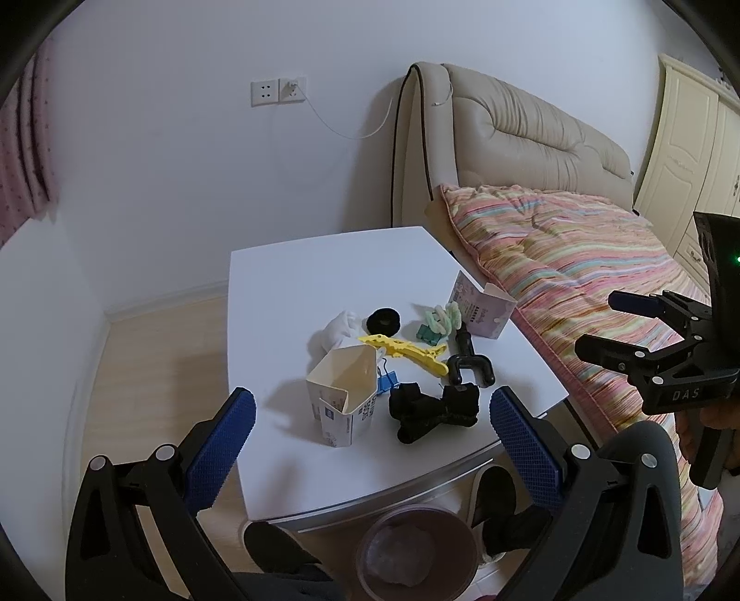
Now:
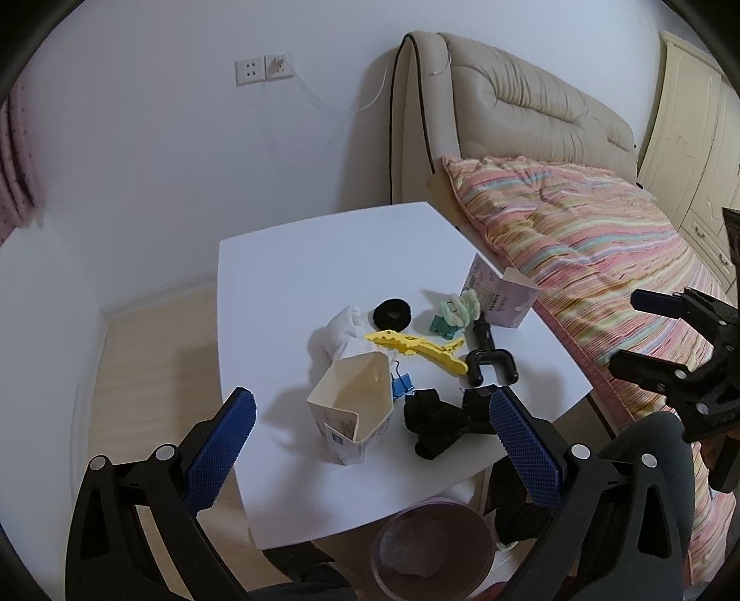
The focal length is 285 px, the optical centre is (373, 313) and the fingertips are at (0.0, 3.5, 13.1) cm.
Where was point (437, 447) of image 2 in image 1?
[416, 432]
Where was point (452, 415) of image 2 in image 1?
[431, 404]
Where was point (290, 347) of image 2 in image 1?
[289, 346]
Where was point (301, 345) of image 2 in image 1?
[300, 345]
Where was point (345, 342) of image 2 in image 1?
[340, 340]
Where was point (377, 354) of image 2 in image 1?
[367, 347]
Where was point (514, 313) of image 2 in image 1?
[494, 325]
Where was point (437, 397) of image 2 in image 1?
[418, 390]
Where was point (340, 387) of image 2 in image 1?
[334, 377]
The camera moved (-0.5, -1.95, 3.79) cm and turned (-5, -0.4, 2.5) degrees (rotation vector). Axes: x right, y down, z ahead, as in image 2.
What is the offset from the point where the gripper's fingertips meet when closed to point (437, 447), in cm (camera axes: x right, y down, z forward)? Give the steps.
Same point in image 1: (416, 432)
Lens distortion: too large to triangulate
Depth ~ 17.6 cm
Right of the camera ~ 4.4 cm
Down from the camera ~ 9.2 cm
From the fingertips = (right, down, depth) - fingertips = (4.4, 9.2, 17.6) - (0.0, 3.5, 13.1) = (4.4, 5.7, 4.5) cm
Is that point where the fingertips would close? no
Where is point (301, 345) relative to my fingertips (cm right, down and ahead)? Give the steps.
Same point in image 1: (300, 345)
Lens distortion: small
With the camera's turn undone = (300, 345) rotated by (5, 0.4, -2.5) degrees = (303, 323)
Parallax in y = 323 - 345 = -22 px
Pixels from centre = 323 - 313 = 10 px
Depth = (focal length * move down - pixels from centre * move ahead) / parallax = (285 * (-1.95) - 10 * 3.79) / (-22) = (-555.75 - 37.9) / (-22) = -593.65 / (-22) = 27.0 cm
Right of the camera ~ -7.0 cm
Down from the camera ~ 3.1 cm
From the fingertips = (right, down, depth) - fingertips = (-7.0, 3.1, 27.0) - (0.0, 3.5, 13.1) = (-7.0, -0.4, 13.9) cm
Is that point where the fingertips would close? no
